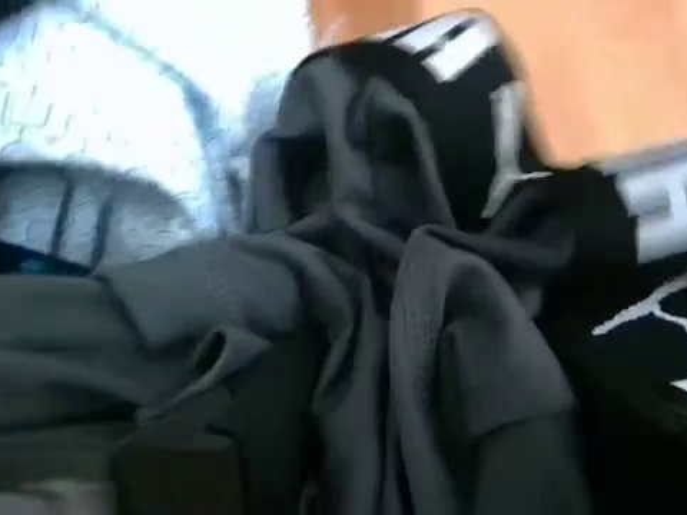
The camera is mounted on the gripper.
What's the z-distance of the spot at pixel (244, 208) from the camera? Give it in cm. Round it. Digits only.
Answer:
12
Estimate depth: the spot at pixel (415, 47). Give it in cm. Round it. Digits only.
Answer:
10
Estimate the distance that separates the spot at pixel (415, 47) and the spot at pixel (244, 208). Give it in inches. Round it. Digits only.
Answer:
2
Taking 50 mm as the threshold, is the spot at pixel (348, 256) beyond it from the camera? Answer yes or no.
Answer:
yes
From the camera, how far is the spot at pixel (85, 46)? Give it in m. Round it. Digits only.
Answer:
0.10
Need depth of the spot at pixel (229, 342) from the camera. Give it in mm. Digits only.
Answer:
91
